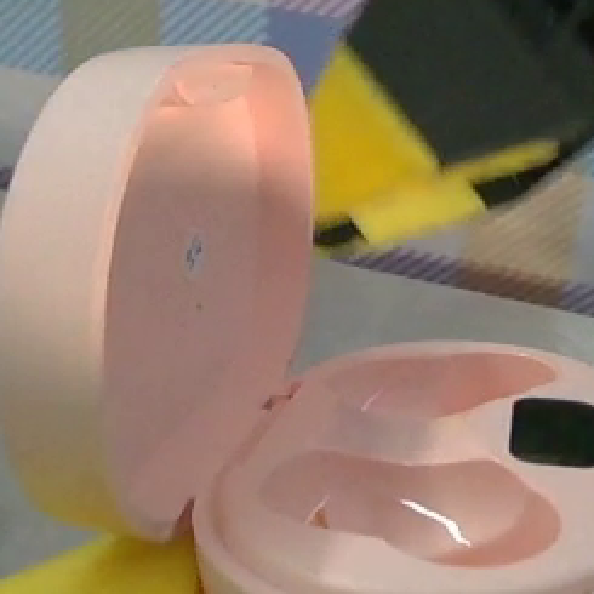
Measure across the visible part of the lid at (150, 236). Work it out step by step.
Physical size ≈ 3.7 cm
Edges: (150, 47), (150, 539)
Size in the image = 539 - 47 = 492 px
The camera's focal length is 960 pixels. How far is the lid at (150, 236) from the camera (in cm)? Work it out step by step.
Distance from the camera = focal length * physical size / size in the image = 960 * 3.7 / 492 = 7.2 cm
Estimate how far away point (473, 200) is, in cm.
30.5
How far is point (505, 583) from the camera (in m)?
0.062
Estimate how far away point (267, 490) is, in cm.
7.5
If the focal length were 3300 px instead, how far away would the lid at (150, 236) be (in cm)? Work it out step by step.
Distance from the camera = focal length * physical size / size in the image = 3300 * 3.7 / 492 = 24.8 cm
